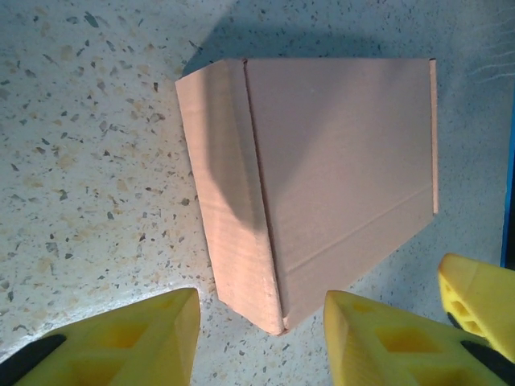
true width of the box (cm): 10.0
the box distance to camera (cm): 11.9
